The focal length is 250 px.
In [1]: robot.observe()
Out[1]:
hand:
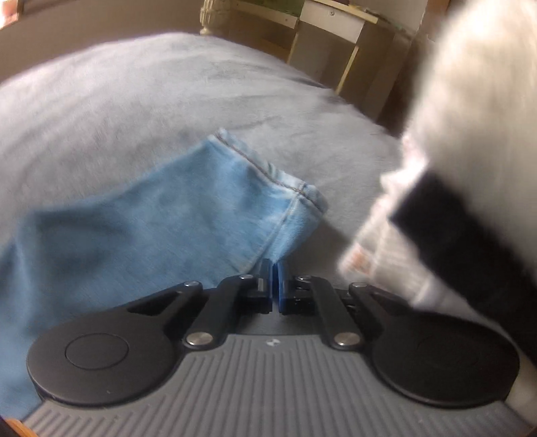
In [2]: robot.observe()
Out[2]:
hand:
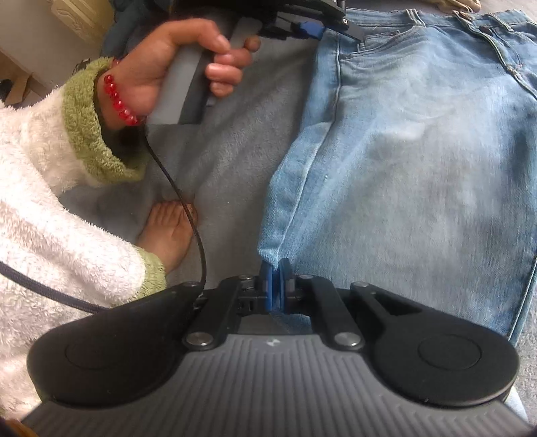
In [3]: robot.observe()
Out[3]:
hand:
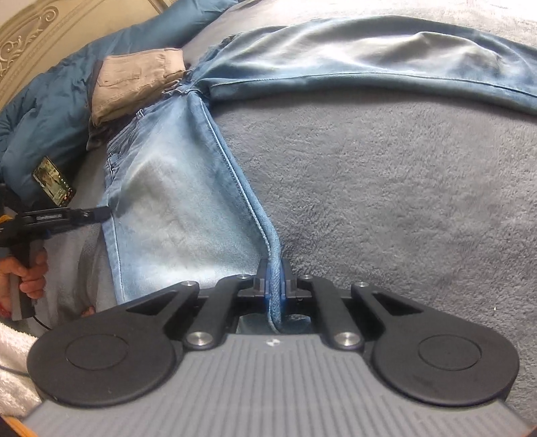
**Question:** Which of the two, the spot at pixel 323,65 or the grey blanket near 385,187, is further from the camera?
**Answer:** the spot at pixel 323,65

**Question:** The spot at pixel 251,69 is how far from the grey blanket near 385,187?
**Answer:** 25.6 cm

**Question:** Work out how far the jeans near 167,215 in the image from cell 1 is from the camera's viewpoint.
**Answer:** 15.7 cm

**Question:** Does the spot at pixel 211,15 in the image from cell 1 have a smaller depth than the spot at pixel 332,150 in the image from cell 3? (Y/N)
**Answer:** N

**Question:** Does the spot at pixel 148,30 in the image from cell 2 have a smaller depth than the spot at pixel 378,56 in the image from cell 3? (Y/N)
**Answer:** N

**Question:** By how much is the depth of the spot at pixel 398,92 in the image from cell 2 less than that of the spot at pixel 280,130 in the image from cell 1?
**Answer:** 7.7 cm

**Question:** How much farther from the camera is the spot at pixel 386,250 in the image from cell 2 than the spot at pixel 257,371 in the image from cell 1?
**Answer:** 10.4 cm

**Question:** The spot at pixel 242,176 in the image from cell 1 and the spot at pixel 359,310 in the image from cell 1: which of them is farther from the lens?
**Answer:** the spot at pixel 242,176 in the image from cell 1

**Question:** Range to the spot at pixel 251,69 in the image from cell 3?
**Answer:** 30.5 cm

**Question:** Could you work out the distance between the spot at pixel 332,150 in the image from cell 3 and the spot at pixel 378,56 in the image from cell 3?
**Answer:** 13.6 cm

